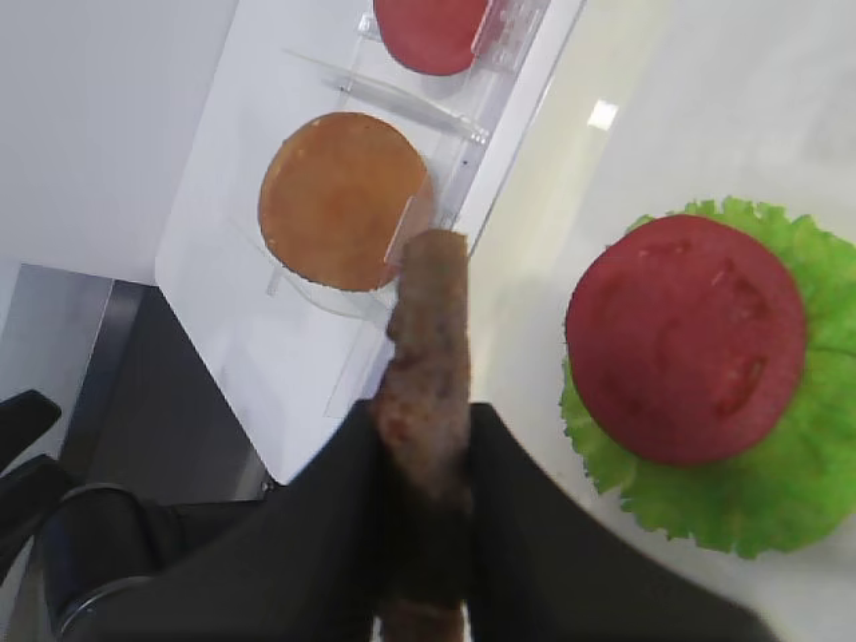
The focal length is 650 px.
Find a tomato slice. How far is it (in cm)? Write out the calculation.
Location: (685, 321)
Edges: (630, 449), (739, 232)
Span in pixels = √((739 - 630)² + (449 - 232)²) = 243 px
Physical span ≈ 8.1 cm
Depth = focal length · physical span / span in pixels = 650 · 8.1 / 243 = 21.7 cm
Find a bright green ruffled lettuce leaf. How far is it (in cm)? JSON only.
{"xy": [780, 495], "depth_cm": 19.7}
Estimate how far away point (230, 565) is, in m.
0.066
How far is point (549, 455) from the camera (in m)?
0.290
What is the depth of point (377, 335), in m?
0.405
